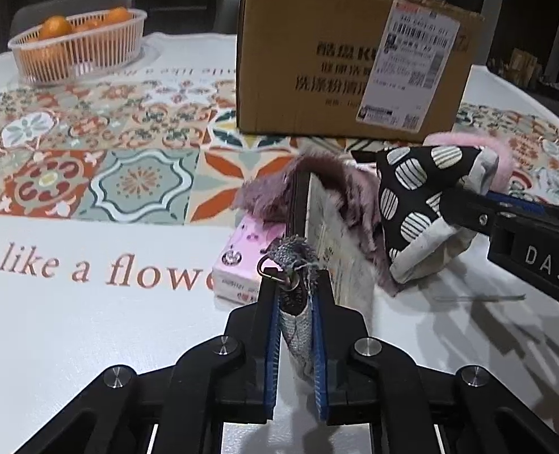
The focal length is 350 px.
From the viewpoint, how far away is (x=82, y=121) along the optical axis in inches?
13.37

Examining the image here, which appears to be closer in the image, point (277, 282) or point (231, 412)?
point (231, 412)

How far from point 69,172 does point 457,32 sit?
1.257ft

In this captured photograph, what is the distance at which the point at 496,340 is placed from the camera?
18.0cm

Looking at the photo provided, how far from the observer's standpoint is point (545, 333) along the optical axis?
181mm

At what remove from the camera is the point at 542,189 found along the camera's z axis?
0.312 meters

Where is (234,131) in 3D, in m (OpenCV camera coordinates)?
(-0.046, -0.094, 0.338)

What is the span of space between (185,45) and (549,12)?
2.945 m

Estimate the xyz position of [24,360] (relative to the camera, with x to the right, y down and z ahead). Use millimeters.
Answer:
(-142, 79, 146)

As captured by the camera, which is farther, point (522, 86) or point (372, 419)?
point (522, 86)

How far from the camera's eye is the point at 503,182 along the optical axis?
0.221m

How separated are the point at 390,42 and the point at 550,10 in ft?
9.743

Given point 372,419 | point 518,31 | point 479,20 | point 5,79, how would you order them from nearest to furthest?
point 372,419 → point 479,20 → point 5,79 → point 518,31

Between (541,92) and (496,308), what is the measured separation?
2719mm

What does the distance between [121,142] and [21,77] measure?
385 millimetres

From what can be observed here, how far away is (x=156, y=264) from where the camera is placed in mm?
210

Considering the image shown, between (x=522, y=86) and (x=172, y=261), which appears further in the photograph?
(x=522, y=86)

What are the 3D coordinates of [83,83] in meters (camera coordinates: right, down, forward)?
(-0.298, -0.206, 0.431)

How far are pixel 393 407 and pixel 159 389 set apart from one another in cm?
5.1

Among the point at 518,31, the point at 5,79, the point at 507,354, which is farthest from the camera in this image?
the point at 518,31

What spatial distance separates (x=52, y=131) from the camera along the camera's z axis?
323 millimetres

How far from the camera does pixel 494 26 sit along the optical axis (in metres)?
1.956

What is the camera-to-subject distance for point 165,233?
0.756ft
